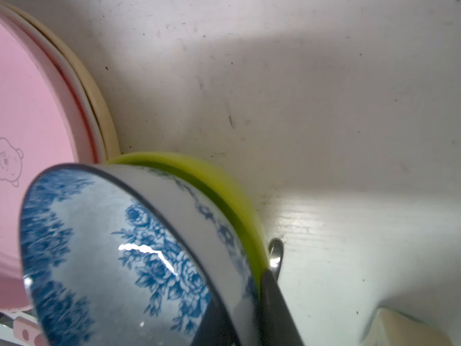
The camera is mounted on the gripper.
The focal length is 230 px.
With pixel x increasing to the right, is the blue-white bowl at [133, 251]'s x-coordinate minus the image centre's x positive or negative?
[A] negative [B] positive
[A] negative
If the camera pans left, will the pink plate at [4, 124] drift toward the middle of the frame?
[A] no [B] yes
[B] yes
